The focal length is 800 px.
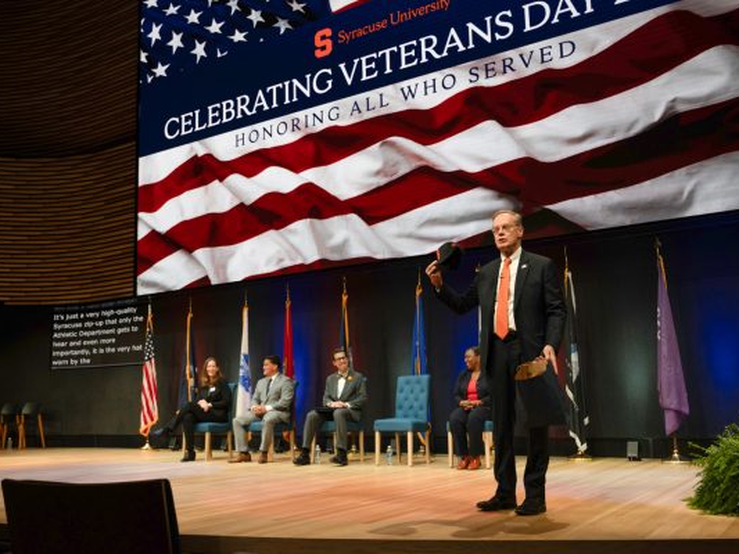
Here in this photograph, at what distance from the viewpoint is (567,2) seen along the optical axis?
6510 mm

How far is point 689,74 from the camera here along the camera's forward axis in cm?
596

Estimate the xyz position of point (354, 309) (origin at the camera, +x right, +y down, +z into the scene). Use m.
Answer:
(-0.16, 0.35, 8.60)

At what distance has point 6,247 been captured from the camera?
32.4ft

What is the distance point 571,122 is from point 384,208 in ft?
5.92

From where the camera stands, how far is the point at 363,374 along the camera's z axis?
851 centimetres

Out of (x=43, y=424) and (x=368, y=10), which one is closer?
(x=368, y=10)

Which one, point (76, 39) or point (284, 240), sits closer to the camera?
point (284, 240)

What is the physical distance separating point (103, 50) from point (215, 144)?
250 cm

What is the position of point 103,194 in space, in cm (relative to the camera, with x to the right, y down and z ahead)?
(-323, -100, 970)

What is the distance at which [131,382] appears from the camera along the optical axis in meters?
9.98

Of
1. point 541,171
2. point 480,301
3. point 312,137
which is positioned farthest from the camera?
point 312,137

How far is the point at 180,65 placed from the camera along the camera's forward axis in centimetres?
911

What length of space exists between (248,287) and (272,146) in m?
1.91

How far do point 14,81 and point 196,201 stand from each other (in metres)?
3.47

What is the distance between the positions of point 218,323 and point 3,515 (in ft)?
20.2

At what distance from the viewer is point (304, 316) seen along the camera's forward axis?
894 cm

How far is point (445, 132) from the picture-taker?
7.00 metres

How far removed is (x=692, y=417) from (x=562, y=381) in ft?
3.64

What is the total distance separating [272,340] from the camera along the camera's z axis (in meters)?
9.12

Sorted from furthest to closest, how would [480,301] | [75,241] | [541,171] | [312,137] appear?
[75,241], [312,137], [541,171], [480,301]

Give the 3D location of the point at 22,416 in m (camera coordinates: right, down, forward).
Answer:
(-4.51, 1.81, 10.39)

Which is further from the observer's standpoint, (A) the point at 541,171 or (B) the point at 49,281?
(B) the point at 49,281
